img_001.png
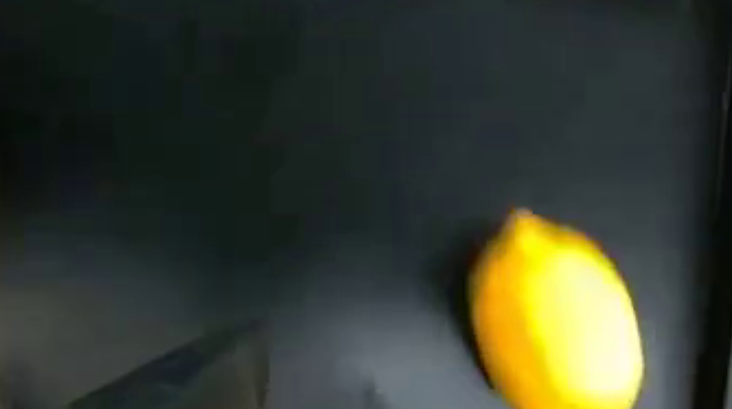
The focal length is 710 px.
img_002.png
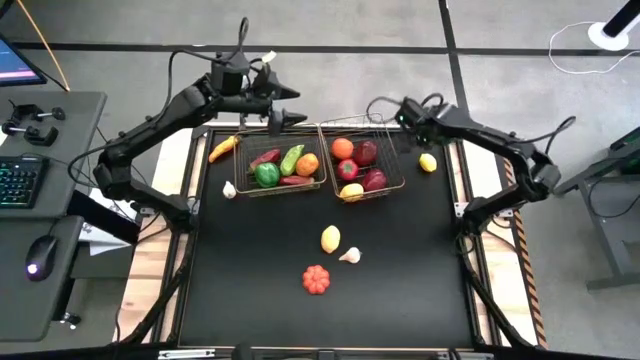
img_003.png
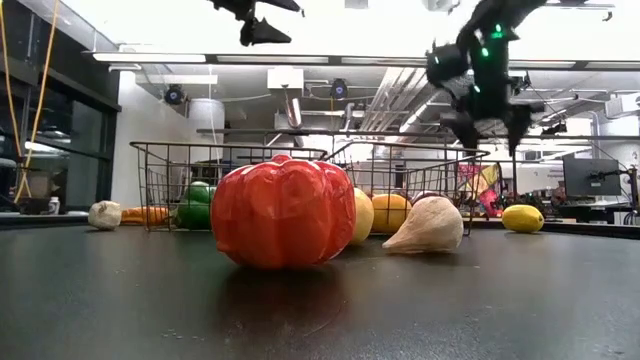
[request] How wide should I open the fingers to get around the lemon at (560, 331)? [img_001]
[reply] The span of the lemon at (560, 331) from edge to edge is 6.7 cm.
